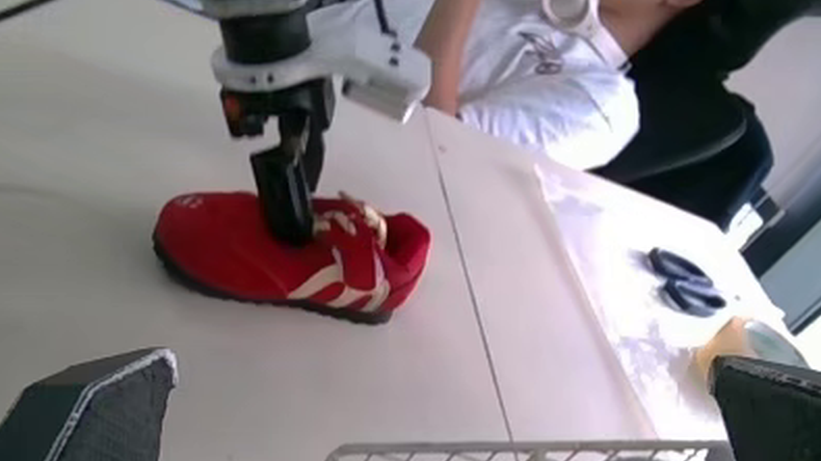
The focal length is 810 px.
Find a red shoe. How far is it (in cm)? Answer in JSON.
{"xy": [358, 270], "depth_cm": 43.9}
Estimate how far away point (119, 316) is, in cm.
39.4
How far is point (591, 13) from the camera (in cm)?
93.4
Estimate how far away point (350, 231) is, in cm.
43.6
